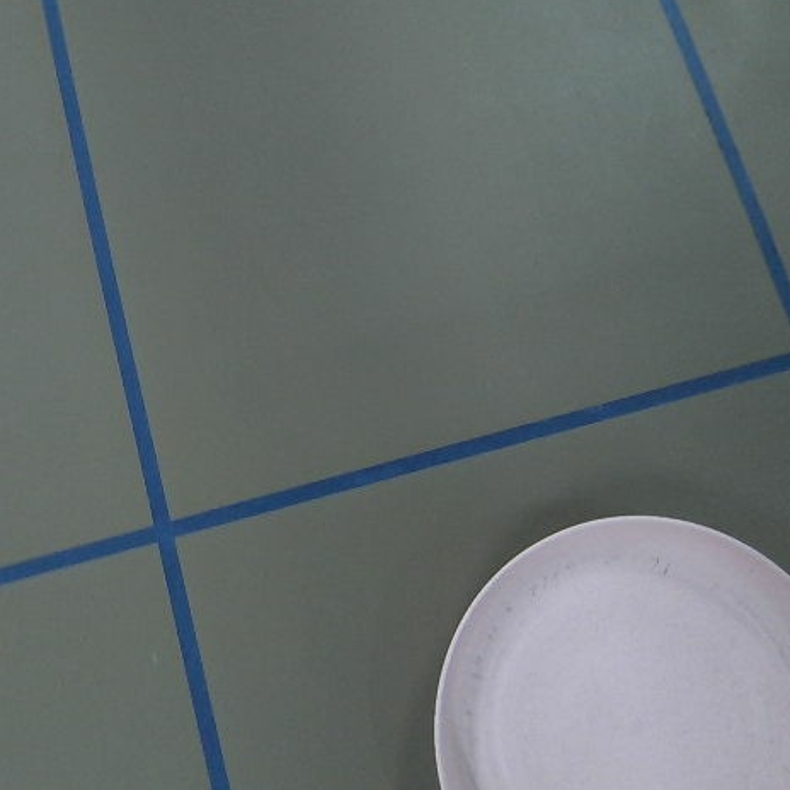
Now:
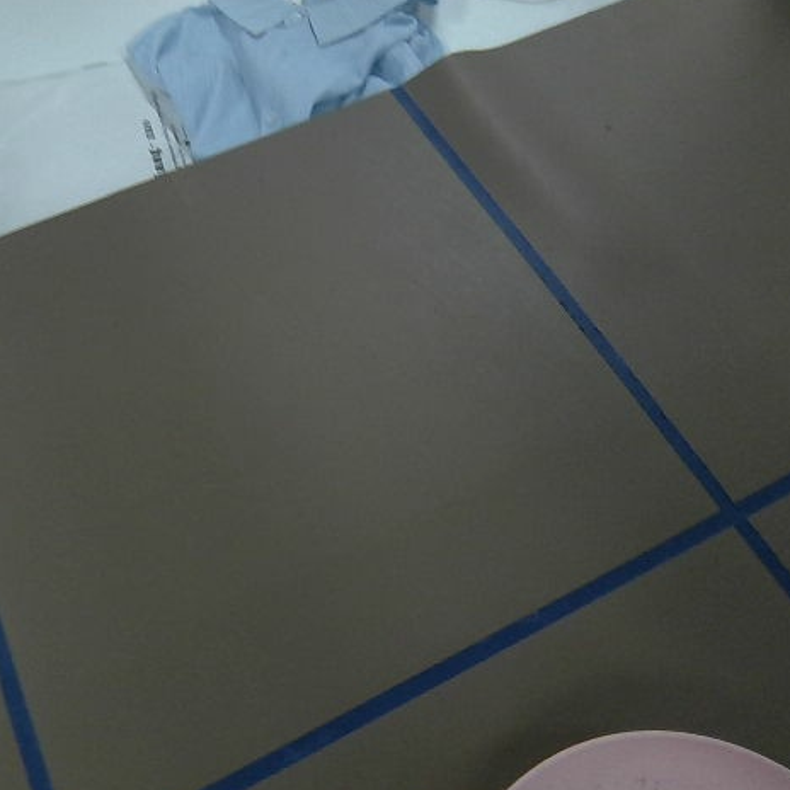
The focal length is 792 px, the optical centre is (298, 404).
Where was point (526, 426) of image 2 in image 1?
[638, 233]
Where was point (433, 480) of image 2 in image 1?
[535, 268]
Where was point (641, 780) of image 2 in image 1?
[655, 558]
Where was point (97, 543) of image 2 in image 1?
[212, 267]
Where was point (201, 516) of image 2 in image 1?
[311, 260]
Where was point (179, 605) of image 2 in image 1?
[279, 336]
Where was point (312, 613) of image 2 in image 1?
[398, 367]
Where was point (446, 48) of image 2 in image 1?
out of view
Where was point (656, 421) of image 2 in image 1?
[766, 252]
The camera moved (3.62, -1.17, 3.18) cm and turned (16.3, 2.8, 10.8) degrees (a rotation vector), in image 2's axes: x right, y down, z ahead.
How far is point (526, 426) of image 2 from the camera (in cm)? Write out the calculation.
In image 1: (638, 233)
Lens distortion: small
Corrected for the turn = (638, 233) rotated by (-16.3, -2.8, -10.8) degrees = (568, 407)
Parallax in x = 568 − 526 = 42 px
Pixels from centre = 568 − 298 = 270 px
Depth = (focal length × move right − pixels from centre × move ahead) / parallax = (792 × 3.62 − 270 × 3.18) / 42 = (2867.04 − 858.6) / 42 = 2008.44 / 42 = 47.8 cm
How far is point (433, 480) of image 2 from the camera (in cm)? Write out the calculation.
In image 1: (535, 268)
Lens distortion: small
Corrected for the turn = (535, 268) rotated by (-16.3, -2.8, -10.8) degrees = (482, 457)
Parallax in x = 482 − 433 = 49 px
Pixels from centre = 482 − 298 = 184 px
Depth = (focal length × move right − pixels from centre × move ahead) / parallax = (792 × 3.62 − 184 × 3.18) / 49 = (2867.04 − 585.12) / 49 = 2281.92 / 49 = 46.6 cm
